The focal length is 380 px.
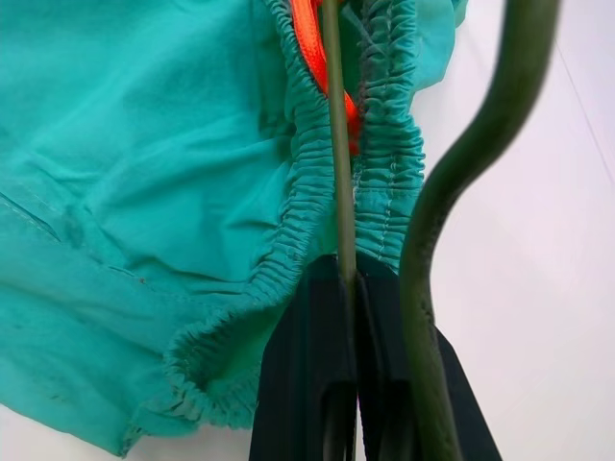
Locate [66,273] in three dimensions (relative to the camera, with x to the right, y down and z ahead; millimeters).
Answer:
(-70, 13, 111)

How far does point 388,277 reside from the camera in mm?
74

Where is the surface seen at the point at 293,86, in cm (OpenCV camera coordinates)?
(-0.3, -4.3, 11.2)

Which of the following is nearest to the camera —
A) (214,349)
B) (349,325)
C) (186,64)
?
(349,325)

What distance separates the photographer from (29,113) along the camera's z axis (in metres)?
0.123

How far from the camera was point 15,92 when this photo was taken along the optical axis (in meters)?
0.122

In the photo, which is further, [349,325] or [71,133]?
[71,133]

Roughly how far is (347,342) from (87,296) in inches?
3.33

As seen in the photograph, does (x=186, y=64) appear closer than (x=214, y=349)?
No

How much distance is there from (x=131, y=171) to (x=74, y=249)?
3.0cm

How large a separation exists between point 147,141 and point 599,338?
0.935 feet

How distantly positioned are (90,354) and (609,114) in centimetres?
37.6

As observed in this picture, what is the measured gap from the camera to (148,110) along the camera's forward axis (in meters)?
0.130

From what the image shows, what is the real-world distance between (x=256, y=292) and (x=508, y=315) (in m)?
0.167

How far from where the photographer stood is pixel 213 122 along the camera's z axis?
0.445 feet

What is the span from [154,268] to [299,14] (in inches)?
3.39

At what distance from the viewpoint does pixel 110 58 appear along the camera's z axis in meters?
0.133

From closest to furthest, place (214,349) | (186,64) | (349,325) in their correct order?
1. (349,325)
2. (214,349)
3. (186,64)

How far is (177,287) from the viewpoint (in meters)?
0.118

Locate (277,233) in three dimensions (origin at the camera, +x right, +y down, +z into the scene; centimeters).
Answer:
(-0.8, 0.1, 11.4)

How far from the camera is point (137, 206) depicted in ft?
0.402

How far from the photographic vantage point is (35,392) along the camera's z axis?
105 mm
